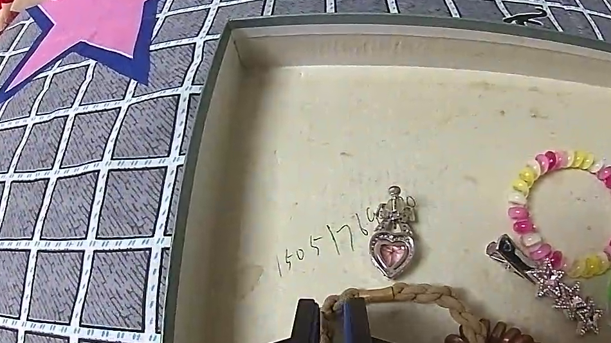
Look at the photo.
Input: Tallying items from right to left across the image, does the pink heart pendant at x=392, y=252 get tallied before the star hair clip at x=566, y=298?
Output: No.
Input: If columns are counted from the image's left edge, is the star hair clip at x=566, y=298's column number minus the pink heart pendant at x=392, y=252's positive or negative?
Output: Positive.
